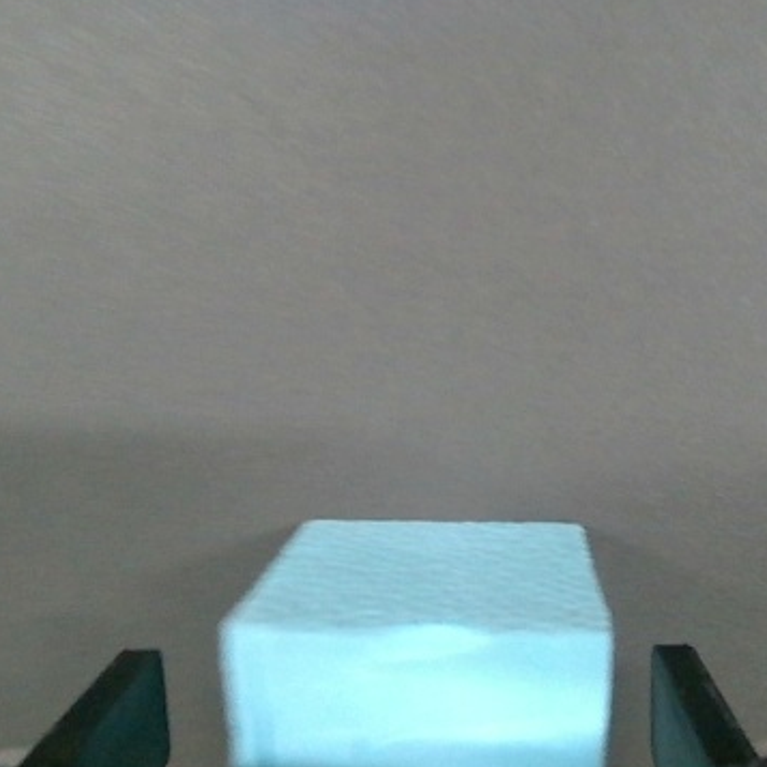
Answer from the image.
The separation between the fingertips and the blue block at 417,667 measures 1.4 inches.
